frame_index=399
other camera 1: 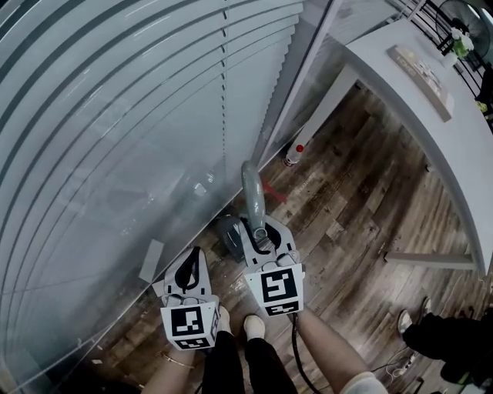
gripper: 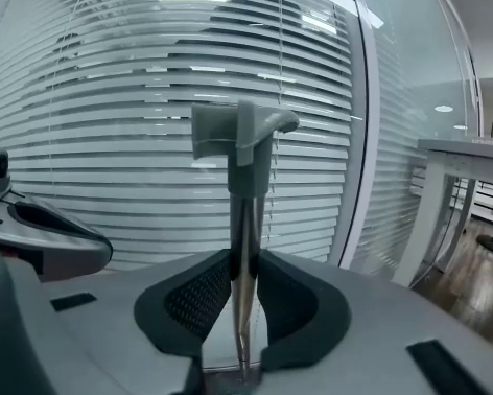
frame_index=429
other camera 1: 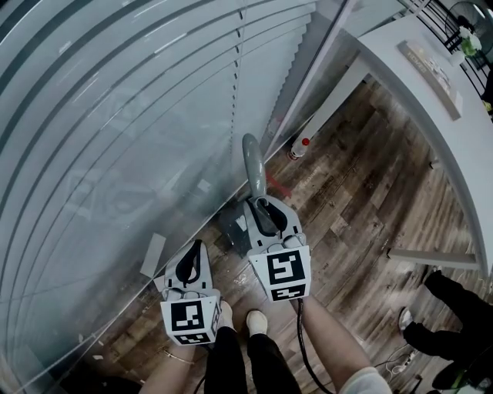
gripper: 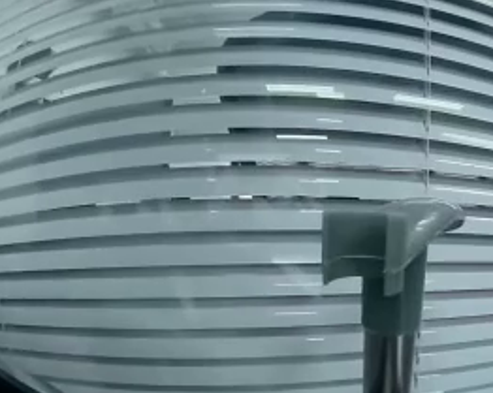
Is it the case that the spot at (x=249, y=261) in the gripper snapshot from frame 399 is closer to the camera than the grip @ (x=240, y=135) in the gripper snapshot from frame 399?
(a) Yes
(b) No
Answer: (b) No
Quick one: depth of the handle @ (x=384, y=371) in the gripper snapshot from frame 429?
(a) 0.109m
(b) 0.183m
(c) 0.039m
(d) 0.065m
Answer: (d) 0.065m
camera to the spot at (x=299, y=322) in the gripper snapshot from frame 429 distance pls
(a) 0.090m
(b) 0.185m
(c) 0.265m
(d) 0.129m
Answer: (b) 0.185m
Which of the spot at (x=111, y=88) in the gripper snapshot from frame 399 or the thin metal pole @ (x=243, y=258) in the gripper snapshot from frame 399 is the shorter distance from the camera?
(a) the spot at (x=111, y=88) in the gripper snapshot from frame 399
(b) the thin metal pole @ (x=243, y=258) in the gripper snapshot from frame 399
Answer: (b) the thin metal pole @ (x=243, y=258) in the gripper snapshot from frame 399
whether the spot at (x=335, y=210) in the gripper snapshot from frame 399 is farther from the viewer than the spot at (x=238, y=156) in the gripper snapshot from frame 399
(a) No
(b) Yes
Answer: (b) Yes
